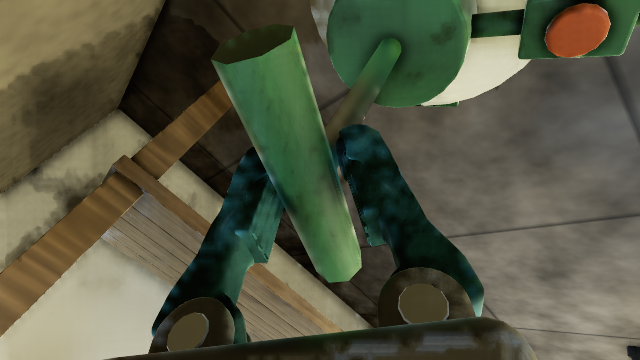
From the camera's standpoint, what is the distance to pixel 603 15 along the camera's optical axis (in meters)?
0.128

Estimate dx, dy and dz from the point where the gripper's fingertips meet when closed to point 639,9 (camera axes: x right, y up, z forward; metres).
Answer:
(0.129, 0.060, 0.005)

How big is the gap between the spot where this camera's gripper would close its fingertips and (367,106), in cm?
3.5

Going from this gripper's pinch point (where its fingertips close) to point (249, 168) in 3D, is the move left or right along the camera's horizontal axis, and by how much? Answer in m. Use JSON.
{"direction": "left", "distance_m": 0.022}

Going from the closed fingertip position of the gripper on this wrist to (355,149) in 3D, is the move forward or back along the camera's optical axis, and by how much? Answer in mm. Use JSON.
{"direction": "back", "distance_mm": 19}

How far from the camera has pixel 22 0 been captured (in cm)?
30.6

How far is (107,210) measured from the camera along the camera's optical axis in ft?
1.314

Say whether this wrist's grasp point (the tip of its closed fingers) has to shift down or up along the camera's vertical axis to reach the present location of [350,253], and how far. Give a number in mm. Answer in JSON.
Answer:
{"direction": "down", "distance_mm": 37}

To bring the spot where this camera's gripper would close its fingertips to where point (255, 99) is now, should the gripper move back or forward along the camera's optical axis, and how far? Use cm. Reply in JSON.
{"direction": "back", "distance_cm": 4.5}

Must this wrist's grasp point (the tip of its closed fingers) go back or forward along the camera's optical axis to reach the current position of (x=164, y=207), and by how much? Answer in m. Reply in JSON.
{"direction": "forward", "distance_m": 0.318}

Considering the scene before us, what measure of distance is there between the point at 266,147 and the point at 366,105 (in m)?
0.063

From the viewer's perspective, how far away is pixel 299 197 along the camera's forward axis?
102 mm

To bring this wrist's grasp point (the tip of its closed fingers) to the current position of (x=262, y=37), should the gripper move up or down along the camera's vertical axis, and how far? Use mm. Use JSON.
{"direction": "up", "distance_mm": 27}

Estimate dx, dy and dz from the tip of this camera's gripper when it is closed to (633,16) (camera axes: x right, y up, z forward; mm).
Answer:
(129, 58, 6)

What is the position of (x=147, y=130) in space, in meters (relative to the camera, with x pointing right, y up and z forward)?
(-0.502, 0.144, 0.935)

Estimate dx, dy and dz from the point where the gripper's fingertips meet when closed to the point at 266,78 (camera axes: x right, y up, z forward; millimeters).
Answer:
(-10, 16, -49)

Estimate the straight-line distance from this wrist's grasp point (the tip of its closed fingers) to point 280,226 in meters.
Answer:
0.923

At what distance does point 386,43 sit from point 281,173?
0.107m

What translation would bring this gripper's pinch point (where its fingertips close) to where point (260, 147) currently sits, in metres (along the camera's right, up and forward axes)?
(-0.014, 0.002, -0.031)

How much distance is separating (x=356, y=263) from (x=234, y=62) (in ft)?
0.313
